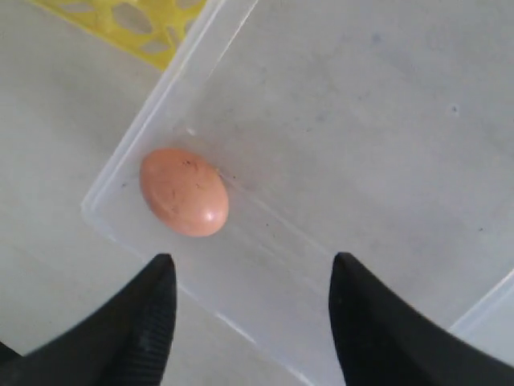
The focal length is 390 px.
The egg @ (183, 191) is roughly 0.06 metres across.
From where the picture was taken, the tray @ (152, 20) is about 0.24 metres away.
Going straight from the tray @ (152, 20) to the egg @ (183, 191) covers 0.11 metres.
